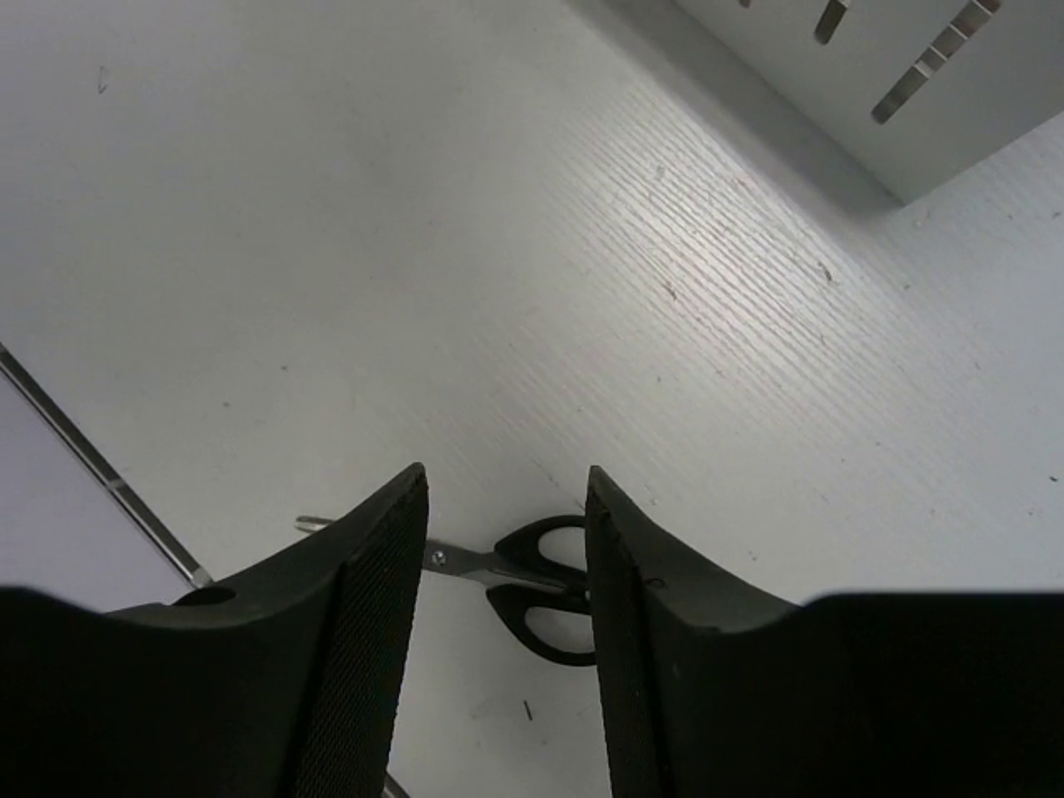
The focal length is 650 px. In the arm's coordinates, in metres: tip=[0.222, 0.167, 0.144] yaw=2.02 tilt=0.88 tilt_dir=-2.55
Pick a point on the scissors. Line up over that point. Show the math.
Scissors: pixel (522, 581)
Spot straight below the gripper: (570, 441)
Offset right in the image ≈ -0.021 m
Offset up in the image ≈ -0.061 m
Image right, in the arm's axes = (cos(yaw), sin(yaw)) = (cos(2.02), sin(2.02)) = (-0.434, 0.901)
Image up, in the arm's axes = (-sin(yaw), cos(yaw)) = (-0.901, -0.434)
Move = offset right * image right + offset up * image up = -0.021 * (-0.434, 0.901) + (-0.061) * (-0.901, -0.434) = (0.064, 0.008) m
New position = tip + move = (0.222, 0.167) + (0.064, 0.008) = (0.286, 0.175) m
Length of the move = sqrt(0.064^2 + 0.008^2) = 0.064 m
Lined up before the move (within 0.02 m)? 0.064 >= 0.02, so no
